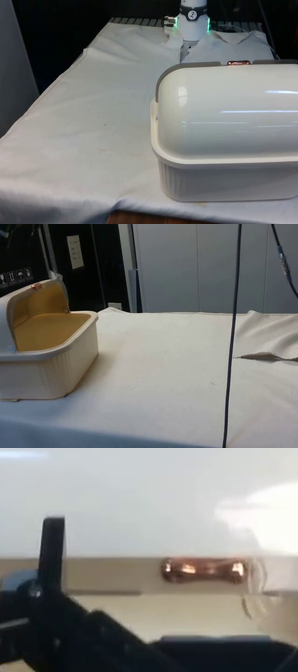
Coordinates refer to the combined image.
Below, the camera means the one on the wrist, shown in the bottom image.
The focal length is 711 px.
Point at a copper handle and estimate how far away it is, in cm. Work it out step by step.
Position in the image: (205, 570)
Opposite edges: (161, 571), (247, 571)
Apparent size = 247 - 161 = 86 px
Actual size ≈ 4.3 cm
Distance = focal length × actual size / apparent size = 711 × 4.3 / 86 = 35.5 cm
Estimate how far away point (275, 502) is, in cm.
35.1
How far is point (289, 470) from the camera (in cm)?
35.0
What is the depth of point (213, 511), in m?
0.353
